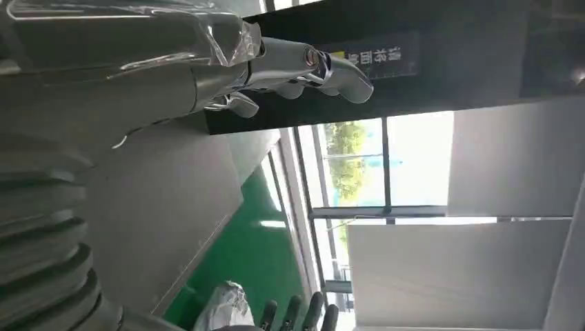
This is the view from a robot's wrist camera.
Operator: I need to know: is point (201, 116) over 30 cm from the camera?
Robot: Yes.
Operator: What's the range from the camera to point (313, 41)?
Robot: About 36.0 cm.
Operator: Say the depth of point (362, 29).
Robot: About 34.3 cm.
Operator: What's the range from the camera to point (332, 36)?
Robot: About 35.3 cm.
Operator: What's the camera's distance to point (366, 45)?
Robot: About 34.7 cm.
